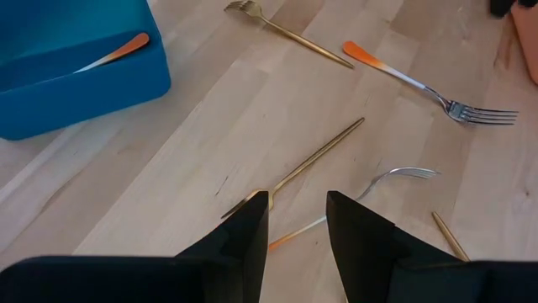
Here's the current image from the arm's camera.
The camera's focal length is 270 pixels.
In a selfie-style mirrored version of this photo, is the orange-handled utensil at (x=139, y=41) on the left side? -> no
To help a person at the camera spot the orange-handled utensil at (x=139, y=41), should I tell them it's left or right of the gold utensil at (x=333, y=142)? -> left
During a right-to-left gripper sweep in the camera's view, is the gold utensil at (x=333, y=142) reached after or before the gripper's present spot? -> before
